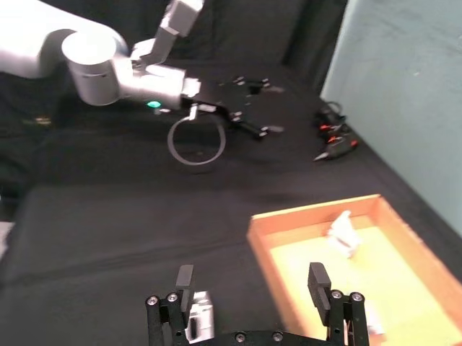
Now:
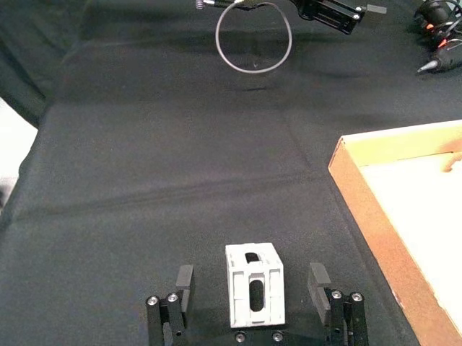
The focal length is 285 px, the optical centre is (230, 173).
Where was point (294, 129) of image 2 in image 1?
[225, 205]
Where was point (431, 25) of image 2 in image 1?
[324, 126]
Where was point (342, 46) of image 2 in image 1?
[265, 137]
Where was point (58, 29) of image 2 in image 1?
[23, 97]
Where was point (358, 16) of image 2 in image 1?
[264, 134]
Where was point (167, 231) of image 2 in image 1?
[129, 287]
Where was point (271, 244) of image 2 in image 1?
[205, 291]
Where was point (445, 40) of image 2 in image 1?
[333, 137]
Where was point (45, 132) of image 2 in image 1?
[30, 209]
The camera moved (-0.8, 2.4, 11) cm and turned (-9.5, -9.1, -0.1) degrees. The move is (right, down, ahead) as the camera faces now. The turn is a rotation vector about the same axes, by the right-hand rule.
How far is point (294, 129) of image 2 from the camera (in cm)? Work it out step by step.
In image 1: (225, 205)
Lens distortion: small
Without the rotation = (225, 205) rotated by (9.5, 9.1, 0.1) degrees = (271, 158)
Parallax in y = 158 - 129 = 29 px
Pixels from centre = 158 - 173 = -15 px
Depth = (focal length × move down - pixels from centre × move ahead) / parallax = (285 × 2.4 - (-15) × 11) / 29 = (684 - (-165)) / 29 = 849 / 29 = 29.3 cm
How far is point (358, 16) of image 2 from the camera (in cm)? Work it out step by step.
In image 1: (264, 134)
Lens distortion: small
Without the rotation = (264, 134) rotated by (9.5, 9.1, 0.1) degrees = (314, 82)
Parallax in y = 82 - 16 = 66 px
Pixels from centre = 82 - 173 = -91 px
Depth = (focal length × move down - pixels from centre × move ahead) / parallax = (285 × 2.4 - (-91) × 11) / 66 = (684 - (-1001)) / 66 = 1685 / 66 = 25.5 cm
